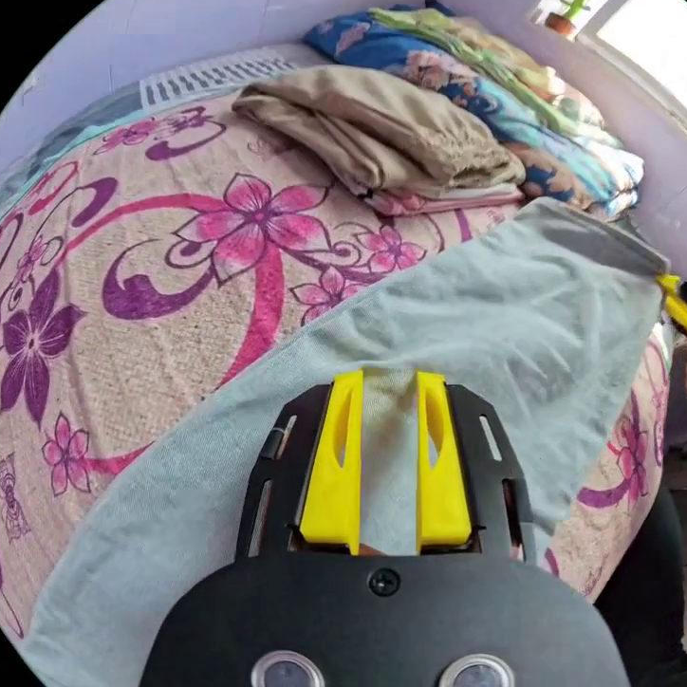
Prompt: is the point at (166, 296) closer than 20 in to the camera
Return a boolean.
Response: true

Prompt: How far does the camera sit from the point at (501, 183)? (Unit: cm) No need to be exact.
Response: approximately 44 cm

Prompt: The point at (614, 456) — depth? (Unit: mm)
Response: approximately 268 mm

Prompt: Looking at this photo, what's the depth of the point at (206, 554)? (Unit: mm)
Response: approximately 174 mm

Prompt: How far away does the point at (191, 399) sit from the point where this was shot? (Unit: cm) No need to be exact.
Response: approximately 25 cm

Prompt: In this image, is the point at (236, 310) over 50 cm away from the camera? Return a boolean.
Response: false

